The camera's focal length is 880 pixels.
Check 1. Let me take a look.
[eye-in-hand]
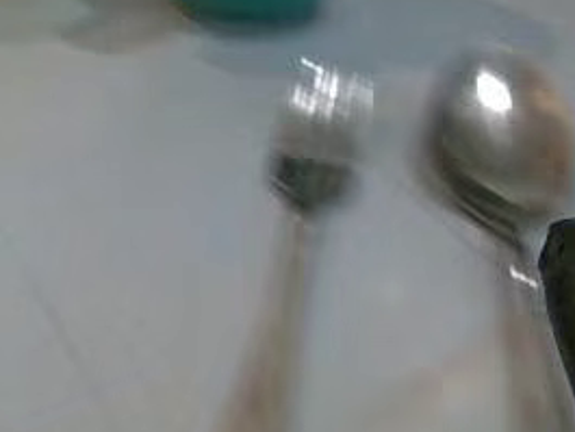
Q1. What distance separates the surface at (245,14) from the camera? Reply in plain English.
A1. Measured from the camera, the surface at (245,14) is 32.3 centimetres away.

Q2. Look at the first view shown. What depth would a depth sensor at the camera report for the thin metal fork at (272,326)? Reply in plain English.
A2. The thin metal fork at (272,326) appears at a camera distance of 18.9 centimetres.

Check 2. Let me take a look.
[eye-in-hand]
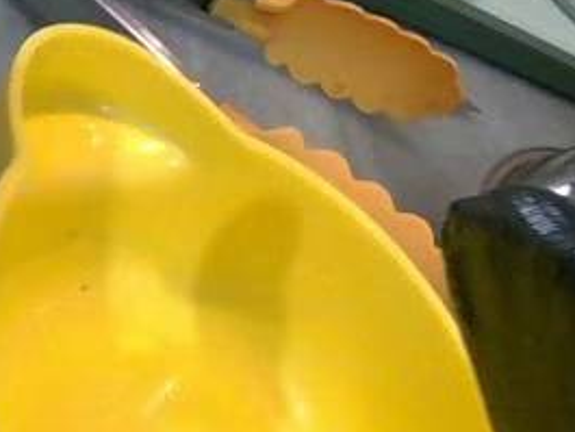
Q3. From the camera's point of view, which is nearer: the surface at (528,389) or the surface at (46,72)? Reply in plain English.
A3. From the camera's viewpoint, the closer of the surface at (528,389) and the surface at (46,72) is the surface at (528,389).

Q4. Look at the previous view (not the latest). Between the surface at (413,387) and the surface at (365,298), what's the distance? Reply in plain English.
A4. distance from the surface at (413,387) to the surface at (365,298) is roughly 2.7 centimetres

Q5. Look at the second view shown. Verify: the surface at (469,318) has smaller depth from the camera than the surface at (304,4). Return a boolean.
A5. true

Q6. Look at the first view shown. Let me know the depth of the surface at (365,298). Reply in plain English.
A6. By my estimate, the surface at (365,298) is 20.2 centimetres from the camera.

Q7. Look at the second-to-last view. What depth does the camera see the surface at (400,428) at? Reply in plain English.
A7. The z-distance from the camera to the surface at (400,428) is 17.1 centimetres.

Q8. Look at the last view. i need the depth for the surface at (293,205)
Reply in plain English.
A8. The z-distance from the camera to the surface at (293,205) is 18.1 centimetres.

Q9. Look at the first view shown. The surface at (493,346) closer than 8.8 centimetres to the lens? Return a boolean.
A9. false

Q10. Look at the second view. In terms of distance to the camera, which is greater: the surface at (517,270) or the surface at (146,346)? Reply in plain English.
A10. In terms of distance to the camera, between the surface at (517,270) and the surface at (146,346) the larger belongs to the surface at (146,346).

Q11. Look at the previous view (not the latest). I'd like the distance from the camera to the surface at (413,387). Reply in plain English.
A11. Seen from the camera, the surface at (413,387) lies at a depth of 18.1 centimetres.

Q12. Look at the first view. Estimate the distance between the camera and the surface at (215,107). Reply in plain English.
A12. By my estimate, the surface at (215,107) is 26.7 centimetres from the camera.

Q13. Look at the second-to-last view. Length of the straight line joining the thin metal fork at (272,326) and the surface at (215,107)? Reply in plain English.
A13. The 3D distance between the thin metal fork at (272,326) and the surface at (215,107) comes to 9.8 centimetres.

